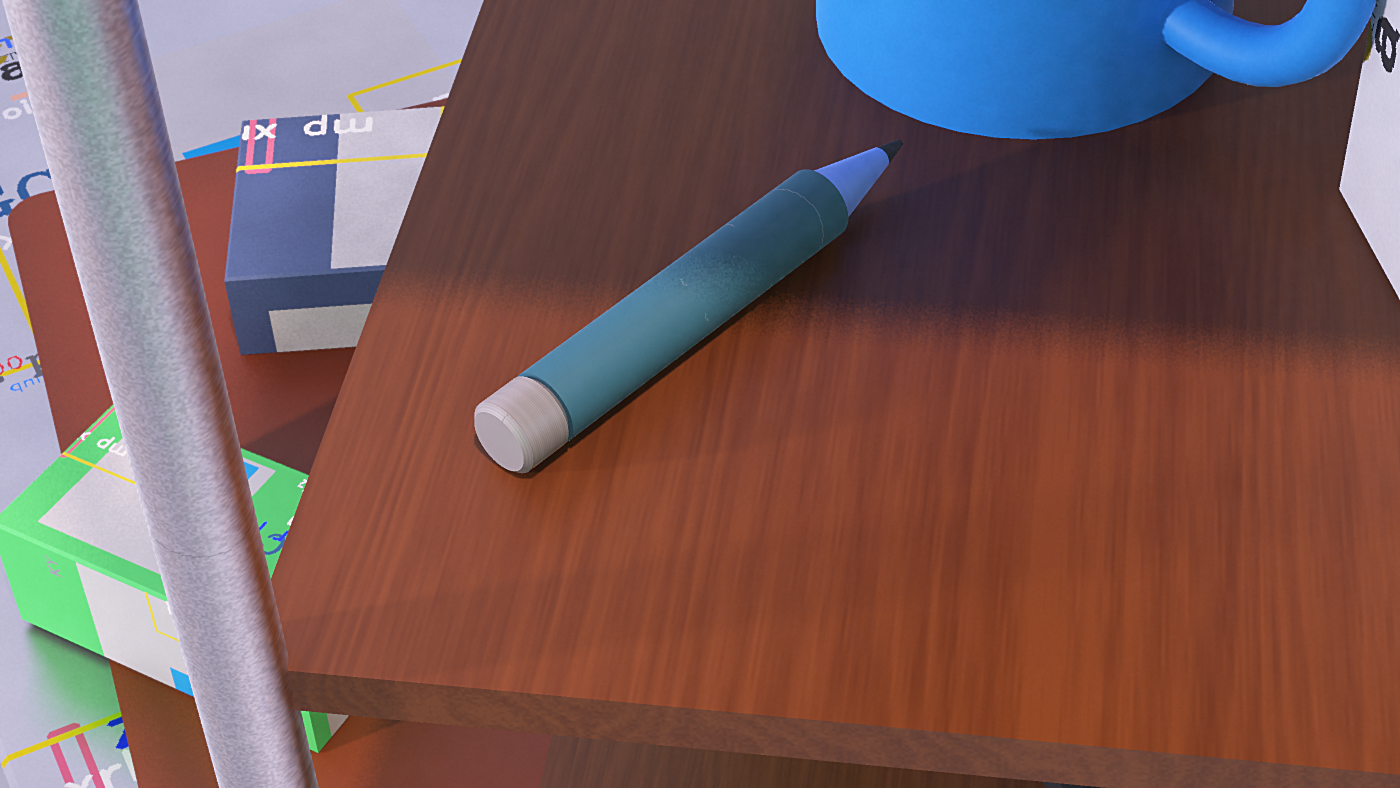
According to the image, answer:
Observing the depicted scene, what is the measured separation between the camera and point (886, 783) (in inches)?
22.38

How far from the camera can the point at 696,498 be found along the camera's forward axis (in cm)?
35.9

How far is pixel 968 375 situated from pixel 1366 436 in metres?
0.060

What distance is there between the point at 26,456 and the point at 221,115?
0.157 metres

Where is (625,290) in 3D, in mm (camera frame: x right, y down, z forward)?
(-12, -17, 393)

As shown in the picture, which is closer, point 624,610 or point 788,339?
point 624,610

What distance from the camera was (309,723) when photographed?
0.583 m

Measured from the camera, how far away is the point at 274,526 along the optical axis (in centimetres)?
59.6

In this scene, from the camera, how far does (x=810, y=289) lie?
39.2cm

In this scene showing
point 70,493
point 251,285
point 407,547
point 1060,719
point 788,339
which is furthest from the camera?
point 251,285

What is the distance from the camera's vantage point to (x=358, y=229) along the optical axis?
690 mm

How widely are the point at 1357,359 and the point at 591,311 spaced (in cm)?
11.9

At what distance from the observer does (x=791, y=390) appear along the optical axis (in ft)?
1.229

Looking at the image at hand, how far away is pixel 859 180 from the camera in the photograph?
0.398 m

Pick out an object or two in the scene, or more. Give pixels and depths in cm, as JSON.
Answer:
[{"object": "marker", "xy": [672, 311], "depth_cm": 37.2}]

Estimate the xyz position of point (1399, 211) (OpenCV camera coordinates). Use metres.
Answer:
(0.108, -0.028, 0.379)

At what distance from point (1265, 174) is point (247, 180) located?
0.376 meters

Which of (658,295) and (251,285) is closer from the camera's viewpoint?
(658,295)
